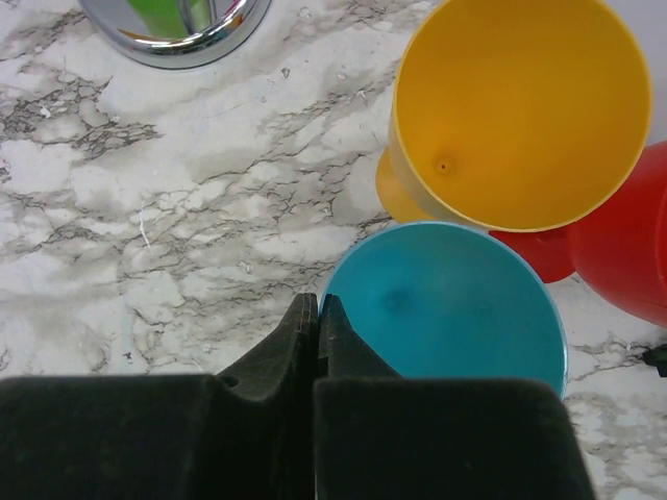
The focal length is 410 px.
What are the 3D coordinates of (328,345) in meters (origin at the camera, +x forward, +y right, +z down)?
(0.095, -0.002, 0.021)

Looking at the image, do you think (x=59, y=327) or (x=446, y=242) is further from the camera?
(x=59, y=327)

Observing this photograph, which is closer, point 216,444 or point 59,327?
point 216,444

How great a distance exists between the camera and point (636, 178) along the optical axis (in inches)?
5.73

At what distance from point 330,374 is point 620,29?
5.68 inches

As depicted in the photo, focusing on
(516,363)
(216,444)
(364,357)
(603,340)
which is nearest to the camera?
(216,444)

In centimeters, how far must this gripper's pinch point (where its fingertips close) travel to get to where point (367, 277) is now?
2.7

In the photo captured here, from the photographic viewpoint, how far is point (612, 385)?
29.6 cm

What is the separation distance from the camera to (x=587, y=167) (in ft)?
0.488

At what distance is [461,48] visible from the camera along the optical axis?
164 mm

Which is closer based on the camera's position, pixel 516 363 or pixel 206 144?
pixel 516 363

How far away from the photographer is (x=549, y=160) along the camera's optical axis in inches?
6.62

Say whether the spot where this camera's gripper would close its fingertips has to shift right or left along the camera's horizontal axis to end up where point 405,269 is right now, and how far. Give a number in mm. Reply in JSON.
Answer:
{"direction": "right", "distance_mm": 34}

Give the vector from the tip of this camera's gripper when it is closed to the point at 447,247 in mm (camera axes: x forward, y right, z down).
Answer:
(1, 46, -22)

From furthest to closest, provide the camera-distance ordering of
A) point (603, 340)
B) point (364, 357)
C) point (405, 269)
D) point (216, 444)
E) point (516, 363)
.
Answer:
point (603, 340)
point (405, 269)
point (516, 363)
point (364, 357)
point (216, 444)

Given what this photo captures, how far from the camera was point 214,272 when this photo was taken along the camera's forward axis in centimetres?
30.6

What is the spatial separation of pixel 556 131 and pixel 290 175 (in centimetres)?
18.3

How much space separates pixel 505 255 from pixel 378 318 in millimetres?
63

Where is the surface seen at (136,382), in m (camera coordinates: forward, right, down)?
(0.033, -0.016, 0.011)

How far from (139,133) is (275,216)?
0.121 metres

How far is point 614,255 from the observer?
15.6 centimetres

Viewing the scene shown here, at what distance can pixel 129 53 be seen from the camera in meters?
0.296

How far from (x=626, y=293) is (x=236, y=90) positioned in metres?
0.272

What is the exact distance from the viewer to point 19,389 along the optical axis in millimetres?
33

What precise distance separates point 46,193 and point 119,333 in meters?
0.121

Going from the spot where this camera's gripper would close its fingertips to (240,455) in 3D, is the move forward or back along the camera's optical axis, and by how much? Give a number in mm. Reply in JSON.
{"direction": "back", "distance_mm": 103}

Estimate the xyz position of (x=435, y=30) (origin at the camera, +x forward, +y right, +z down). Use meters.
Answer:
(0.148, 0.036, -0.082)
